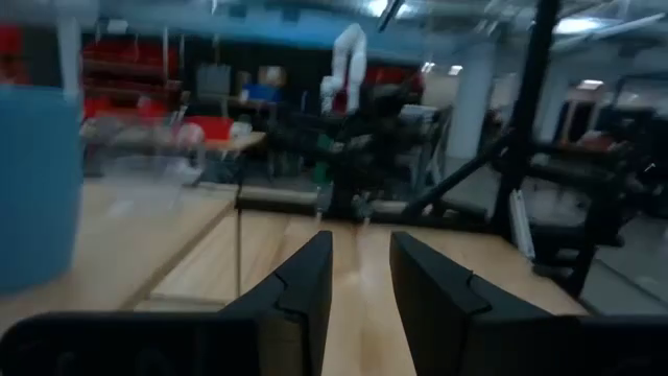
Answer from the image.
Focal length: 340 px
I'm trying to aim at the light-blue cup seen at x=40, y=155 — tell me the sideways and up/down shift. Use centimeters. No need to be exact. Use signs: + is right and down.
[-16, -1]

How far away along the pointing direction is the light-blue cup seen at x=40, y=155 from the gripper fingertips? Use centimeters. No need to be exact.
7

